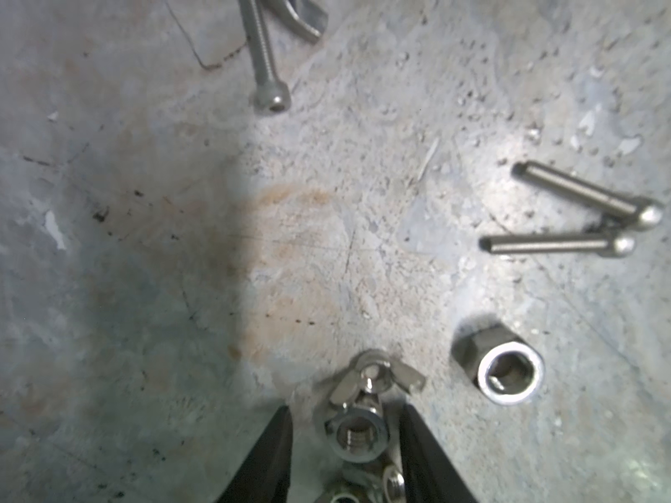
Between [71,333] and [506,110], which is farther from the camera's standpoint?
[71,333]

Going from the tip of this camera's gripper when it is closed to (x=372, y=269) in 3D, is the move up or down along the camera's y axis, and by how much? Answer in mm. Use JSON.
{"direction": "up", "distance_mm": 46}

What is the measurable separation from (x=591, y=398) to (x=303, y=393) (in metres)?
0.10

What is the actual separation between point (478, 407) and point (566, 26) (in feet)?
0.36

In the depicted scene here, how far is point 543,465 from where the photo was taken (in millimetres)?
98

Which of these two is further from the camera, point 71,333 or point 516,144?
point 71,333

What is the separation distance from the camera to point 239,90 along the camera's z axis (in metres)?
0.08

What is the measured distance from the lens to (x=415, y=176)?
3.25 inches

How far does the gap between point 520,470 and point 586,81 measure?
120 millimetres

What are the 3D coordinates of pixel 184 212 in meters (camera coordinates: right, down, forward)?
(-0.048, -0.011, 0.091)

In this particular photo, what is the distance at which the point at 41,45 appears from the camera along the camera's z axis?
0.08 metres

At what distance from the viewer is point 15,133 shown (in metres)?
0.09

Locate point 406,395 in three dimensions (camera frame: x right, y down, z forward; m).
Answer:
(0.025, 0.047, 0.097)

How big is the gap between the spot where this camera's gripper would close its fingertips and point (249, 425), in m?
0.04

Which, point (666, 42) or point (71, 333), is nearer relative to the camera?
point (666, 42)

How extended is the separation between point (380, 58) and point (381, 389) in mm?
95

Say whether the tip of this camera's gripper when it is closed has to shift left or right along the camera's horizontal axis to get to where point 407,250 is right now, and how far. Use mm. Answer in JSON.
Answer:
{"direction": "right", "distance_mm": 19}

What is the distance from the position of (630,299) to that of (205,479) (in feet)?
0.53

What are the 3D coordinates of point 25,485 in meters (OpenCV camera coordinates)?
(-0.131, 0.092, 0.122)

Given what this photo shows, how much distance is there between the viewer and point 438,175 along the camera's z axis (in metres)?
0.08

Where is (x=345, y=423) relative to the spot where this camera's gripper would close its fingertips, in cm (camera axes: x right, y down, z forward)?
(0.0, 0.2, -0.3)

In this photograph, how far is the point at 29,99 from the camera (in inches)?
3.46

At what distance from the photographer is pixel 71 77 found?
85 millimetres

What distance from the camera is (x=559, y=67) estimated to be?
0.242 ft

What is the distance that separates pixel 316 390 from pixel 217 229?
6.2cm
